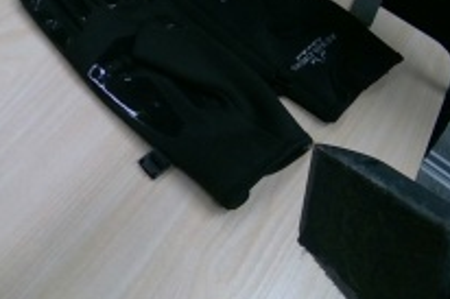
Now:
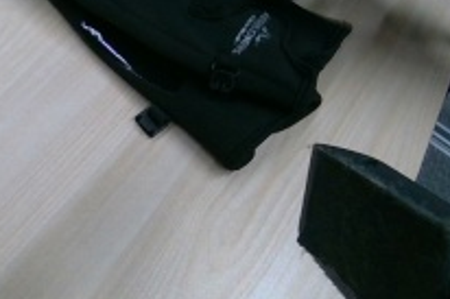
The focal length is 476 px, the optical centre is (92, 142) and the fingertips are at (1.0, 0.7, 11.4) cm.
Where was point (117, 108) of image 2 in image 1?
[122, 152]
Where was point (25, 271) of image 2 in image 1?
out of view
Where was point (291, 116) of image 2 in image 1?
[282, 159]
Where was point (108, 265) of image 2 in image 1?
out of view
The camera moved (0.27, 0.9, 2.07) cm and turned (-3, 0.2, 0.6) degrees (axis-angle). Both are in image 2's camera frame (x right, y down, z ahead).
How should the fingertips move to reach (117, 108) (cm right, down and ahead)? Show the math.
In image 1: (122, 152)
Lens distortion: small
With the camera's turn undone = (122, 152) rotated by (3, -0.2, -0.6) degrees = (120, 127)
Parallax in y = 127 - 108 = 19 px
Pixels from centre = 127 - 142 = -15 px
Depth = (focal length * move down - pixels from centre * move ahead) / parallax = (476 * 0.9 - (-15) * 2.07) / 19 = (428.4 - (-31.05)) / 19 = 459.45 / 19 = 24.2 cm
Right of the camera = (x - centre x) * depth / focal length = (117 - 92) * 24.2 / 476 = 1.3 cm
Down from the camera = (y - centre y) * depth / focal length = (108 - 142) * 24.2 / 476 = -1.7 cm
From the fingertips = (right, down, depth) - fingertips = (1.3, -1.7, 24.2) - (1.0, 0.7, 11.4) = (0.3, -2.4, 12.8) cm
Between the fingers? no
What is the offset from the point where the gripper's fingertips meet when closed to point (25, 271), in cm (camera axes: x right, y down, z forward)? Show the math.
In image 1: out of view, so can't triangulate
Depth ~ 19.3 cm
Right of the camera = (x - centre x) * depth / focal length = (25 - 92) * 19.3 / 476 = -2.7 cm
Down from the camera = (y - centre y) * depth / focal length = (271 - 142) * 19.3 / 476 = 5.2 cm
From the fingertips = (right, down, depth) - fingertips = (-2.7, 5.2, 19.3) - (1.0, 0.7, 11.4) = (-3.7, 4.5, 7.9) cm
Between the fingers? no
